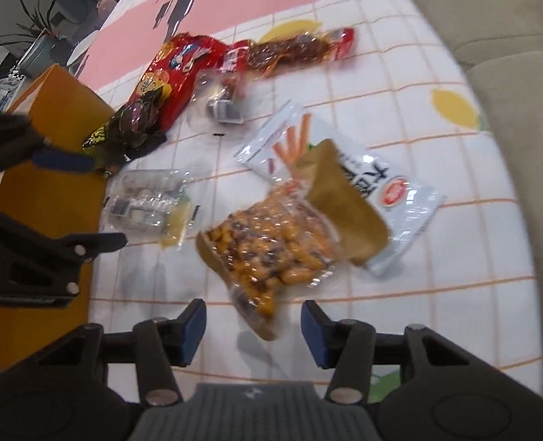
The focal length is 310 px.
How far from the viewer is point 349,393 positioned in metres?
0.057

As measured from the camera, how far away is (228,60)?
280 millimetres

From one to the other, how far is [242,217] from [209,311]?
6.8 centimetres

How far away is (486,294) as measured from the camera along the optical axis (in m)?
0.144

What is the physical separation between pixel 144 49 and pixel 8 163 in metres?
0.344

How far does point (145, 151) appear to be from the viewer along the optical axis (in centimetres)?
28.8

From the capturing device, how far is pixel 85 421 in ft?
0.135

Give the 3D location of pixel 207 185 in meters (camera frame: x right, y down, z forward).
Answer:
(-0.051, -0.028, 0.246)

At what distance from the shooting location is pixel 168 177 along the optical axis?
0.264 m

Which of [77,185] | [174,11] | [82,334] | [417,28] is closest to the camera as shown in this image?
[82,334]

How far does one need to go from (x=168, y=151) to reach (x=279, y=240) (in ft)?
0.529

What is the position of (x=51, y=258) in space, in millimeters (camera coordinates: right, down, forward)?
(-121, 20, 142)

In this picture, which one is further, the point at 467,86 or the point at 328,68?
the point at 328,68

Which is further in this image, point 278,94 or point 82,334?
point 278,94

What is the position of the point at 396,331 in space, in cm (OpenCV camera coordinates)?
(7.0, 6.1, 15.7)

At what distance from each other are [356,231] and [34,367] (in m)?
0.155

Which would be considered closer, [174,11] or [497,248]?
[497,248]

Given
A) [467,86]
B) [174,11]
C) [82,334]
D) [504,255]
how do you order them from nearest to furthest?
[82,334], [504,255], [467,86], [174,11]

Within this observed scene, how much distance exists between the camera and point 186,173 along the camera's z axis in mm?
260

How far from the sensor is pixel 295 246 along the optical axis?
0.175 m

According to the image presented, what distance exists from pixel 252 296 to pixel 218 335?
43mm

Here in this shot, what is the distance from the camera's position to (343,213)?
0.560 ft

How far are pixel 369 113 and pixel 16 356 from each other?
0.323 metres
